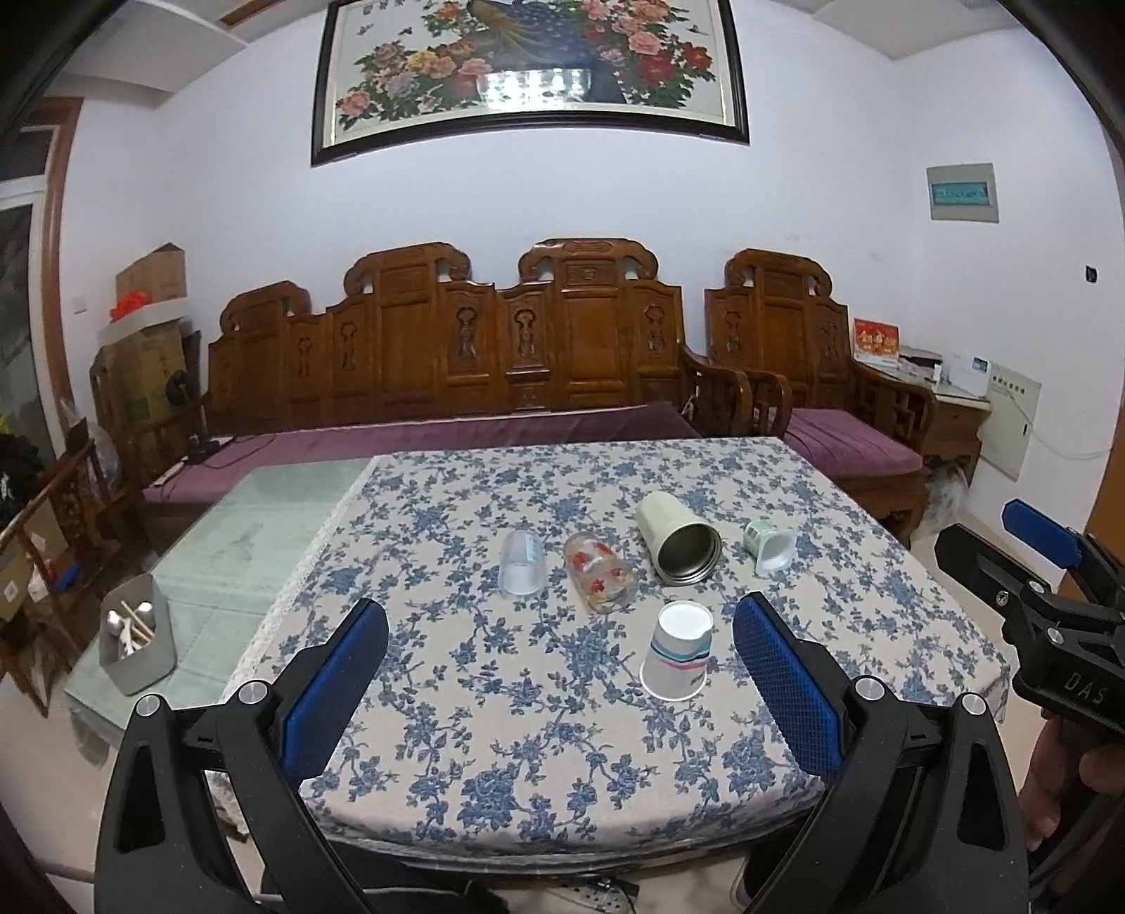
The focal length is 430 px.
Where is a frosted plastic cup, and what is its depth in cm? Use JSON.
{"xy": [522, 563], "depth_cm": 51.0}
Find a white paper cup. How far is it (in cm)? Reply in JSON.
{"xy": [676, 652], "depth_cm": 35.6}
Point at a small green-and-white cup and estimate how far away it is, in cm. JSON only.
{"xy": [768, 545], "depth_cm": 53.9}
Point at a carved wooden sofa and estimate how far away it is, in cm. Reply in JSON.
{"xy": [451, 351], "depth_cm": 154.1}
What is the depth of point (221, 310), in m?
1.449
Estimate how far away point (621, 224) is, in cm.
143.9
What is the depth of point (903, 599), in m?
0.456
